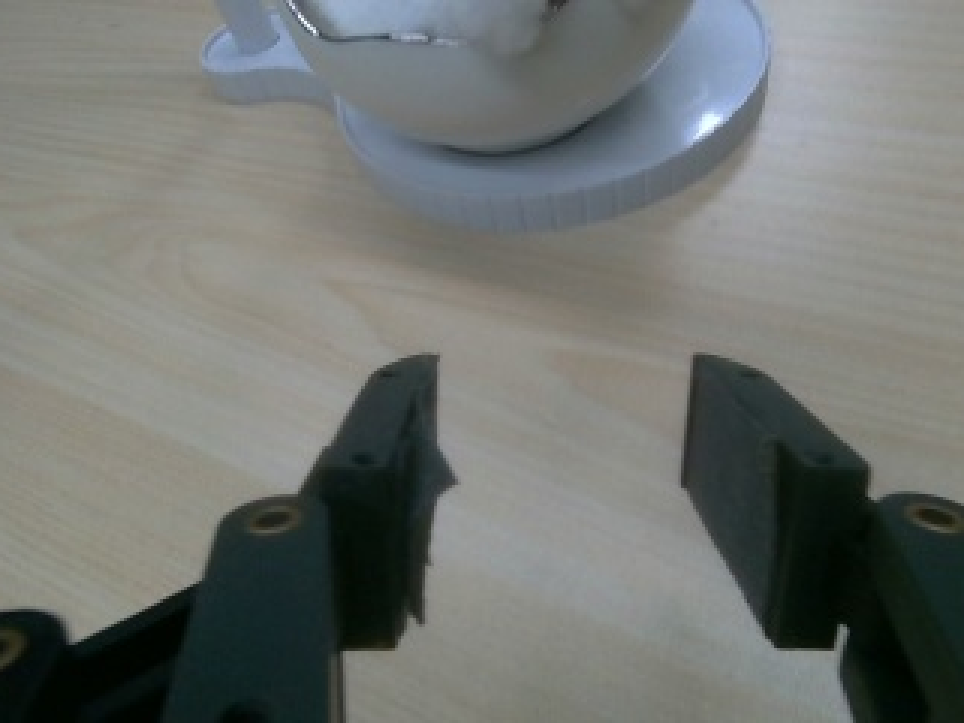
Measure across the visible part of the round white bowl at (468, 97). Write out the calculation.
True span ≈ 9.9 cm
Opposite edges: (317, 76), (643, 76)
Span in pixels = 643 - 317 = 326 px
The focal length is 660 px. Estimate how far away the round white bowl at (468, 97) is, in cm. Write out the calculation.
Depth = focal length · true span / span in pixels = 660 · 9.9 / 326 = 20.0 cm
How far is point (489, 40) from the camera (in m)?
0.165
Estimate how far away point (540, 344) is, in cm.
19.3
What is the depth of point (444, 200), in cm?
22.3
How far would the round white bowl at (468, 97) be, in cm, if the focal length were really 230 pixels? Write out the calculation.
Depth = focal length · true span / span in pixels = 230 · 9.9 / 326 = 7.0 cm
